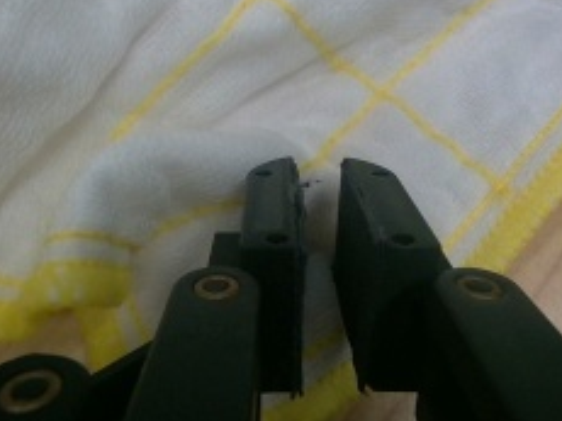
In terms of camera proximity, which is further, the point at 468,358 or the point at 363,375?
the point at 363,375

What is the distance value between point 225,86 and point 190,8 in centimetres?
2.1

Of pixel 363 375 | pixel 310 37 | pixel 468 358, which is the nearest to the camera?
pixel 468 358

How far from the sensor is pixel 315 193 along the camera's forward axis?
10.4 cm

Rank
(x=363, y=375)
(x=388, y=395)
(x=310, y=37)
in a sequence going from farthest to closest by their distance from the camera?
(x=310, y=37)
(x=388, y=395)
(x=363, y=375)

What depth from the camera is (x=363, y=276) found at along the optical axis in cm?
8.0

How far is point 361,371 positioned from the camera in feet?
0.268

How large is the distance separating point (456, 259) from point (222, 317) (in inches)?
2.50

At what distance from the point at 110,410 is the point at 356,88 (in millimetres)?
86

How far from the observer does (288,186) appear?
0.092m

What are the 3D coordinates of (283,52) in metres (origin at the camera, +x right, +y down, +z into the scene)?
(0.001, -0.038, 0.126)

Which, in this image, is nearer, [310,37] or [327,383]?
[327,383]

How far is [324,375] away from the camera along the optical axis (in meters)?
0.095

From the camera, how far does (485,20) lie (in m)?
0.138

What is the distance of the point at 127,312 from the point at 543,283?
8.3 centimetres

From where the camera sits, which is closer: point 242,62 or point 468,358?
point 468,358

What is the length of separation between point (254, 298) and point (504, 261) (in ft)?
0.218

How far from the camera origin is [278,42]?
0.126 meters

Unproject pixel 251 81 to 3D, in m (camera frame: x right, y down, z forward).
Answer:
(-0.007, -0.029, 0.120)

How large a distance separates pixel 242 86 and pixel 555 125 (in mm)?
74

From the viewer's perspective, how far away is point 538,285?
0.361 feet

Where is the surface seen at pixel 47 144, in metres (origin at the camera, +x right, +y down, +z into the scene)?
(-0.046, -0.013, 0.103)

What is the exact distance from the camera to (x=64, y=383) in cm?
5.9
